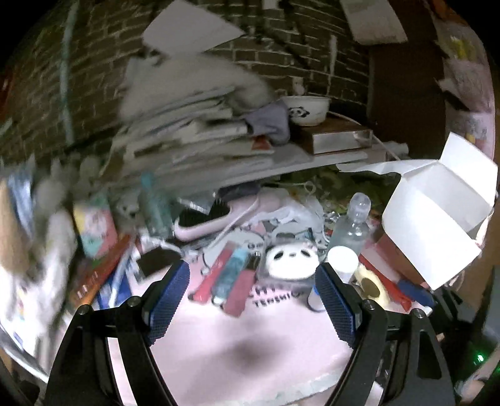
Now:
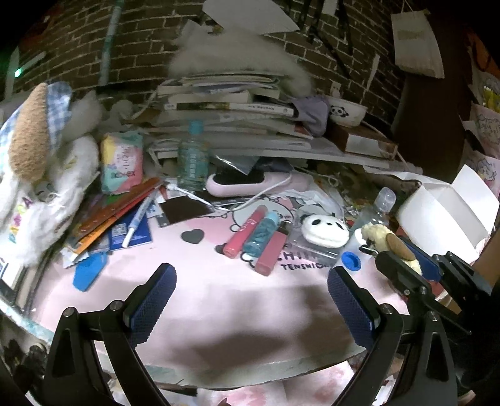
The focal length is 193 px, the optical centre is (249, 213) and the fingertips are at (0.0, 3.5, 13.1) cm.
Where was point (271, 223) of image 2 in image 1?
[238, 261]
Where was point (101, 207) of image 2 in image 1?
[87, 273]
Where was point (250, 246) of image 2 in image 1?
[218, 290]
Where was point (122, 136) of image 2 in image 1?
[88, 203]
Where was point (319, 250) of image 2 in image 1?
[289, 281]
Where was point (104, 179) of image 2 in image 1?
[84, 247]
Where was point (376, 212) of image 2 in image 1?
[351, 225]
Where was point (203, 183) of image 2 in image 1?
[172, 228]
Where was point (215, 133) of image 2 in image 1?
[173, 174]
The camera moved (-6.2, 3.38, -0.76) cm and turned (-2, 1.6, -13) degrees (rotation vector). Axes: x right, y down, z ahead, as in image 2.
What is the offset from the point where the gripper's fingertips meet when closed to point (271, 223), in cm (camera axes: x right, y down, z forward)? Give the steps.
Same point in image 1: (238, 261)
Lens distortion: small
With the camera's turn undone = (238, 261) rotated by (2, -1.6, 13) degrees = (223, 250)
Disparity in x = 223 − 271 = -48 px
Pixels from centre = 223 − 249 = -26 px
Depth = (focal length × move right − pixels from centre × move ahead) ÷ disparity = (193 × (-6.2) − (-26) × (-0.76)) ÷ (-48) = (-1196.6 − 19.76) ÷ (-48) = -1216.36 ÷ (-48) = 25.3 cm
Right of the camera = (x − centre x) × depth ÷ focal length = (271 − 249) × 25.3 ÷ 193 = 2.9 cm
Down from the camera = (y − centre y) × depth ÷ focal length = (223 − 213) × 25.3 ÷ 193 = 1.3 cm
From the fingertips = (right, down, depth) − fingertips = (2.9, 1.3, 25.3) − (0.0, 3.5, 13.1) = (2.9, -2.2, 12.2) cm
Would the fingertips close on that exact spot? no
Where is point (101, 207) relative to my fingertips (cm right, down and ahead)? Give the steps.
Same point in image 1: (87, 273)
Lens distortion: too large to triangulate
Depth ≈ 20.8 cm
Right of the camera ≈ -20.5 cm
Down from the camera ≈ -0.8 cm
From the fingertips = (right, down, depth) − fingertips = (-20.5, -0.8, 20.8) − (0.0, 3.5, 13.1) = (-20.5, -4.3, 7.7) cm
Would the fingertips close on that exact spot? no
